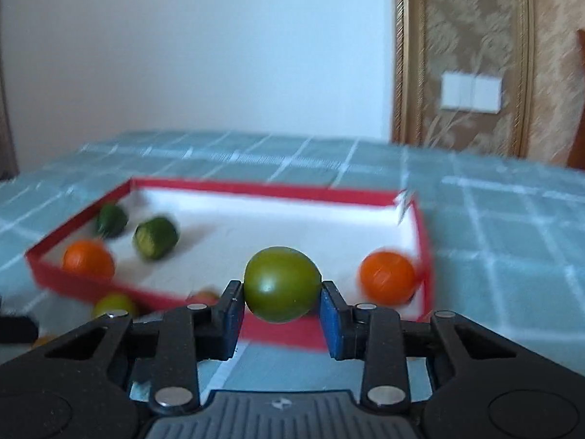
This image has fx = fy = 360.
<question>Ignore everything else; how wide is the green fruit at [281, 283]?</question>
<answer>Just about 2.9 cm.</answer>
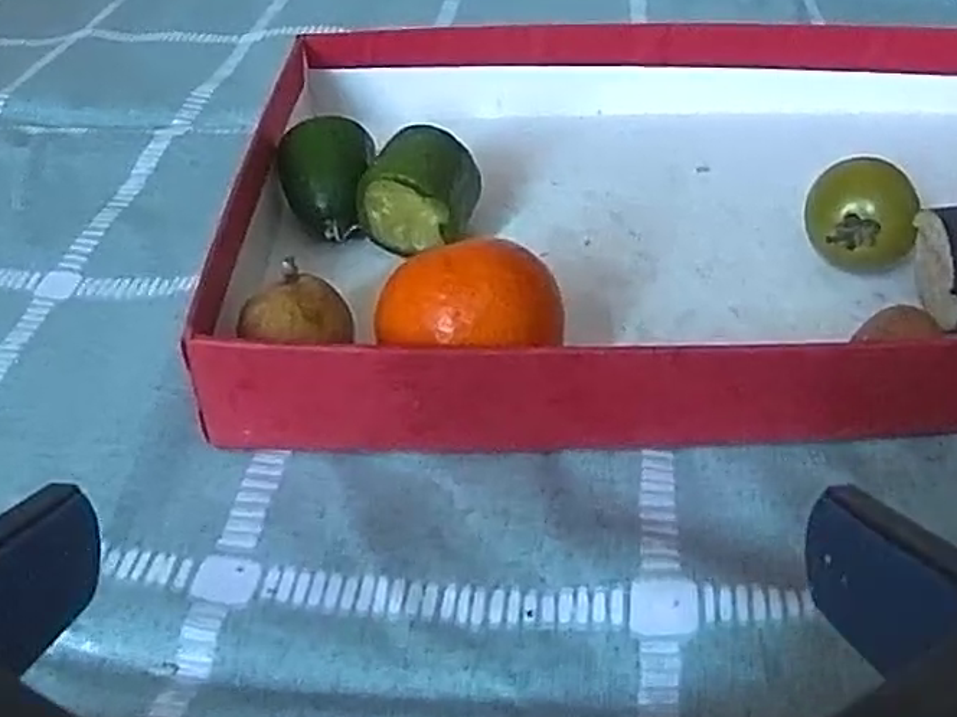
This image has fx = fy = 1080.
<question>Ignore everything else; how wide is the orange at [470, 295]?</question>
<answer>Just about 2.6 cm.</answer>
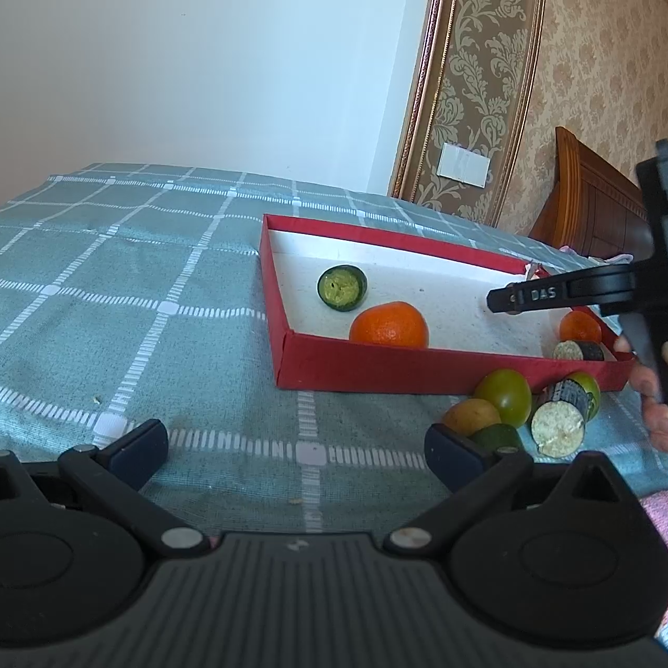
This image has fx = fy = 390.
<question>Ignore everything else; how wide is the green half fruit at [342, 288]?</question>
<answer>Just about 3.4 cm.</answer>
